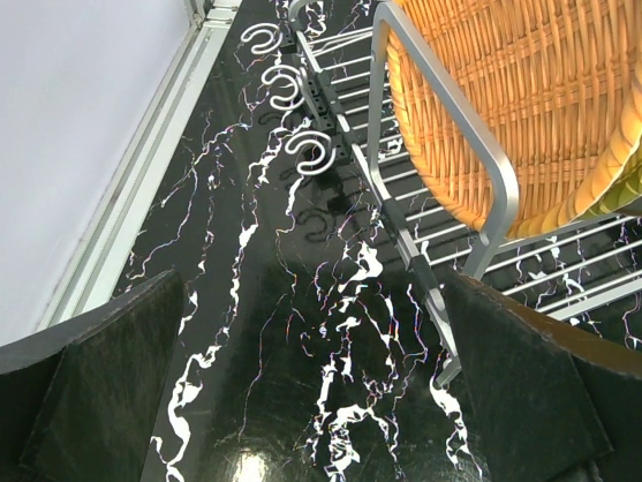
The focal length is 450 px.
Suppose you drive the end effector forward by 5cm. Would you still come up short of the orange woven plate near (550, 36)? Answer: Yes.
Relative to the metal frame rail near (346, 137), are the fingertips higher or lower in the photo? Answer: Lower.
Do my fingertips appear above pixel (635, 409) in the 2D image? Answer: Yes.
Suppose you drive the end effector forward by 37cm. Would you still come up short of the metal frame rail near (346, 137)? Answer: No.
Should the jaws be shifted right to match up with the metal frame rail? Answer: Yes.
